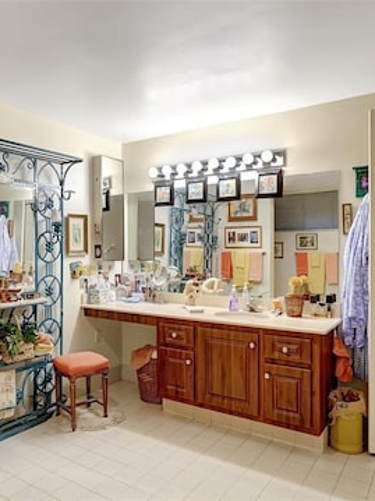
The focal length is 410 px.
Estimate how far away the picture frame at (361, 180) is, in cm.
305.9
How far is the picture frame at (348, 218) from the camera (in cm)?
314.8
